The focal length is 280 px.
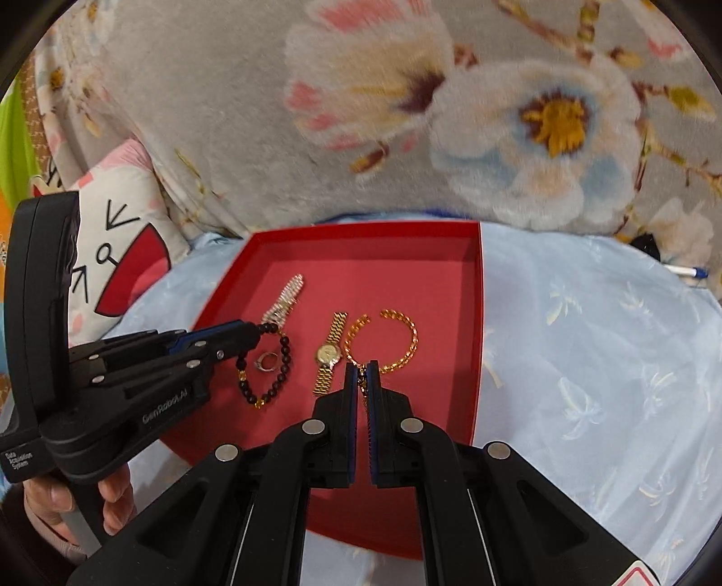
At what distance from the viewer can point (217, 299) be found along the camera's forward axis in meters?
0.252

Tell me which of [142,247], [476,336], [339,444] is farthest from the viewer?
[142,247]

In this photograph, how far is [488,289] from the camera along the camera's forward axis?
0.225 metres

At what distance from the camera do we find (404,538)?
5.01 inches

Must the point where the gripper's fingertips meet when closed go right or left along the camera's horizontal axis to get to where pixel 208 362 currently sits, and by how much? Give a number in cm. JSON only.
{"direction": "left", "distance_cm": 7.8}

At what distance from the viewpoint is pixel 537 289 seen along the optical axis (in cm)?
20.7

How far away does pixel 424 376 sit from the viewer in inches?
7.75

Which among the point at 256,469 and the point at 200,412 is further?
the point at 200,412

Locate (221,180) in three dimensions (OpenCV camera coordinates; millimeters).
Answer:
(-210, -183, 350)

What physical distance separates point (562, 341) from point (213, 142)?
44.7 centimetres

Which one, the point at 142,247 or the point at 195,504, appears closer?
the point at 195,504

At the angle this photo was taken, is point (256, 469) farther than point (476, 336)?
No

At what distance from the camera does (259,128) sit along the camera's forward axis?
263 millimetres

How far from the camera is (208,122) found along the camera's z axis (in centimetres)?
26.1

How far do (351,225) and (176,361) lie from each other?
0.643 feet

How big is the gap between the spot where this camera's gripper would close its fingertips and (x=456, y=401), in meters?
0.087

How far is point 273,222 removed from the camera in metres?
0.403

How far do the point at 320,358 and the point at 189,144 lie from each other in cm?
35.8

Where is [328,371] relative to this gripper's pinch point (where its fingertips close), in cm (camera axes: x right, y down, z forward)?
(-2.8, 1.8, 8.8)

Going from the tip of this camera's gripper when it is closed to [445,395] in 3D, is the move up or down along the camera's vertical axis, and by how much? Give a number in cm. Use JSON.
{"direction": "down", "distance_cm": 2.8}

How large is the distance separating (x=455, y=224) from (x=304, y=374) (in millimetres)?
178

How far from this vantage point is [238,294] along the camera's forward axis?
0.919 ft

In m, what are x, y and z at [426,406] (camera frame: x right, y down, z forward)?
(0.045, 0.073, 0.183)

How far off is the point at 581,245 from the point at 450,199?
15.8cm

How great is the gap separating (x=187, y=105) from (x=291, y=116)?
159 millimetres

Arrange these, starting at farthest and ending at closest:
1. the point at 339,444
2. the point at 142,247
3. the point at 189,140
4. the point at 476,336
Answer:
1. the point at 142,247
2. the point at 189,140
3. the point at 476,336
4. the point at 339,444

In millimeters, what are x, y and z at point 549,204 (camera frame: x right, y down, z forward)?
(197, -104, 233)
